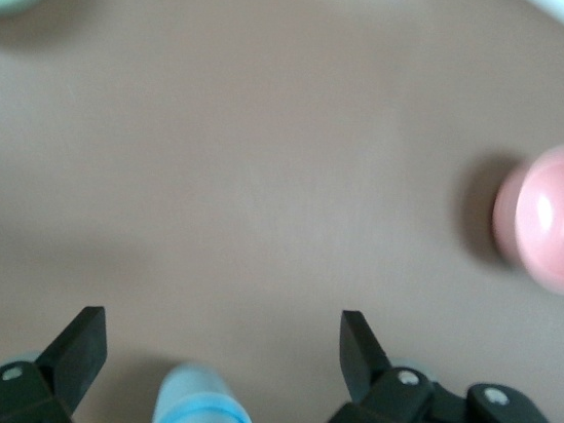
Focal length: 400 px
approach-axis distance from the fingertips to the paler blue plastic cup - 3.9 in
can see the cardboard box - No
